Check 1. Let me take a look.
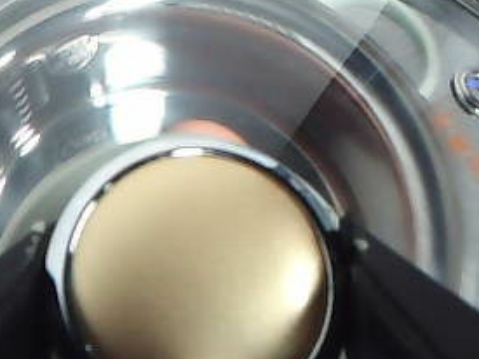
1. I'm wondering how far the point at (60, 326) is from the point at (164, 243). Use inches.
0.7 inches
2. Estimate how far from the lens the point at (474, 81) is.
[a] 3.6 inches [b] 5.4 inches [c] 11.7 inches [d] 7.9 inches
[d]
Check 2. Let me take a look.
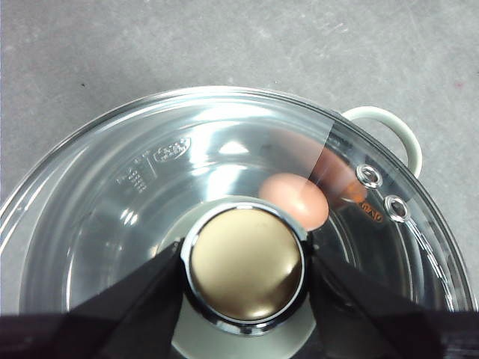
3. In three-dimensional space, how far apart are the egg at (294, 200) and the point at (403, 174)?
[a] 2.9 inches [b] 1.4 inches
[a]
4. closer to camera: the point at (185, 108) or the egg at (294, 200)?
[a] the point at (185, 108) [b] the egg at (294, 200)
[a]
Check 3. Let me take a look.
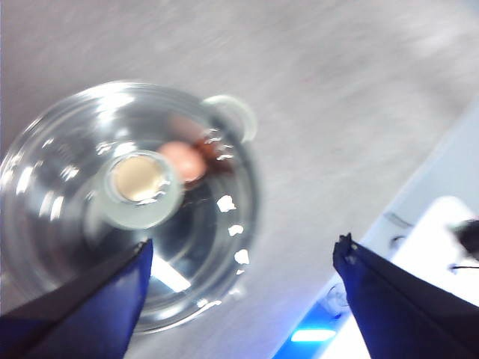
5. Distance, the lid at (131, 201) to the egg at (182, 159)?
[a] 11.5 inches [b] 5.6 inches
[b]
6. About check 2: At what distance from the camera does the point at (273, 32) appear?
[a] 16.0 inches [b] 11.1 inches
[a]
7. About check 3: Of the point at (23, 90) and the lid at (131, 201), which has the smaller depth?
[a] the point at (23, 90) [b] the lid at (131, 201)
[b]
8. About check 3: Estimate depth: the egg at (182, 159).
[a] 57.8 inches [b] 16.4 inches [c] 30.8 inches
[b]
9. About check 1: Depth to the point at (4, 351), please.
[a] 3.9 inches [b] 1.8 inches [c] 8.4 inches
[a]
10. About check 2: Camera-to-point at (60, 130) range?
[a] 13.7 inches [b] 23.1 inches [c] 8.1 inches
[a]
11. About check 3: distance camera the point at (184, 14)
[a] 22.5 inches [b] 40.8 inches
[a]
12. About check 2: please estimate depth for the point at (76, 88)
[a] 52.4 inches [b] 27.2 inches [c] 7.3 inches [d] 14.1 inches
[d]
